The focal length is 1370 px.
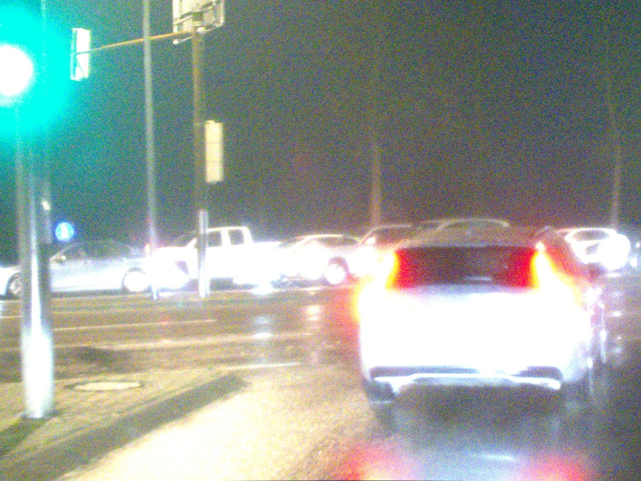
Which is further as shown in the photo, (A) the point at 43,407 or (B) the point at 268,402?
(B) the point at 268,402

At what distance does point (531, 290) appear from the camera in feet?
32.5

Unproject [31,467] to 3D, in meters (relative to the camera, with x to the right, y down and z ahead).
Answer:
(-1.71, 1.33, 8.18)

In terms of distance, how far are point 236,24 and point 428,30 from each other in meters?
21.2

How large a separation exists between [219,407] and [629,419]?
3.31m

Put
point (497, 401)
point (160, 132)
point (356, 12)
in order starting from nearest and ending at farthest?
point (497, 401), point (160, 132), point (356, 12)

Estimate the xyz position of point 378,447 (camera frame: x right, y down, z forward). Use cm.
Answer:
(40, 141, 941)

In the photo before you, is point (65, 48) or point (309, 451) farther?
point (65, 48)

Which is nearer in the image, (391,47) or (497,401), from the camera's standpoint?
(497,401)

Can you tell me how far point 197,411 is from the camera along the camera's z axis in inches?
427

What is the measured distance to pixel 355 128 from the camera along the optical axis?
148 feet

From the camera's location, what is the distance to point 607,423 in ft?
33.7

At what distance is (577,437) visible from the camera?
9822 mm

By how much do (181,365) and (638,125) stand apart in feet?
130

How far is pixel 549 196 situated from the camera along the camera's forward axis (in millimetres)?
61330

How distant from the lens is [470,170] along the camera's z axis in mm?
61745

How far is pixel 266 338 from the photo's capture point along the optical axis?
714 inches

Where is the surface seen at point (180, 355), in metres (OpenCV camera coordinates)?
(-1.61, 1.32, 15.90)

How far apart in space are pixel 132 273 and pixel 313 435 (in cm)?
2498

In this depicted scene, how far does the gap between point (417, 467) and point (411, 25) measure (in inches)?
1523

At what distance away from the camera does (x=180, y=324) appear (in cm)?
2095

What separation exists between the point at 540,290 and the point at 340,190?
51274 millimetres

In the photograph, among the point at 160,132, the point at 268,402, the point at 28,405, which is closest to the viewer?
the point at 28,405
